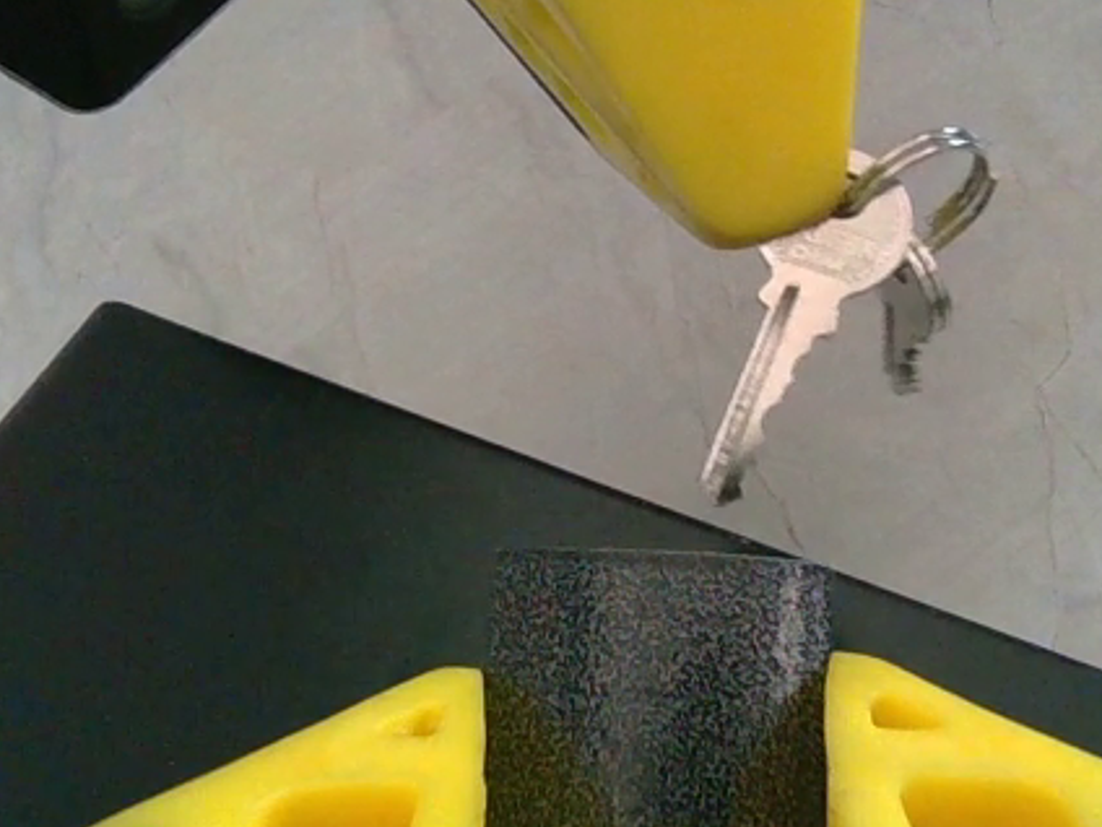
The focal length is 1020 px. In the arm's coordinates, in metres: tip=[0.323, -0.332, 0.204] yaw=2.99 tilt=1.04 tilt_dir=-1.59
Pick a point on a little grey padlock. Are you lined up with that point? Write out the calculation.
Little grey padlock: at (658, 719)
Spot straight below the gripper: (656, 730)
Offset right in the image ≈ 0.001 m
Offset up in the image ≈ -0.001 m
Image right, in the arm's axes = (cos(yaw), sin(yaw)) = (cos(2.99), sin(2.99)) = (-0.989, 0.151)
Image up, in the arm's axes = (-sin(yaw), cos(yaw)) = (-0.151, -0.989)
Move = offset right · image right + offset up · image up = 0.001 · (-0.989, 0.151) + (-0.001) · (-0.151, -0.989) = (-0.001, 0.001) m
Target = tip + move = (0.323, -0.332) + (-0.001, 0.001) = (0.322, -0.331) m
Distance to move = √((-0.001)² + 0.001²) = 0.001 m
Lined up (within 0.02 m)? 0.001 < 0.02, so yes
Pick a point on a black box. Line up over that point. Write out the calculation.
Black box: at (144, 576)
Spot straight below the gripper: (656, 730)
Offset right in the image ≈ -0.063 m
Offset up in the image ≈ 0.022 m
Image right, in the arm's axes = (cos(yaw), sin(yaw)) = (cos(2.99), sin(2.99)) = (-0.989, 0.151)
Image up, in the arm's axes = (-sin(yaw), cos(yaw)) = (-0.151, -0.989)
Move = offset right · image right + offset up · image up = -0.063 · (-0.989, 0.151) + 0.022 · (-0.151, -0.989) = (0.059, -0.031) m
Target = tip + move = (0.323, -0.332) + (0.059, -0.031) = (0.382, -0.363) m
Distance to move = √(0.059² + (-0.031)²) = 0.067 m
Lined up before the move (within 0.02 m)? 0.067 ≥ 0.02, so no
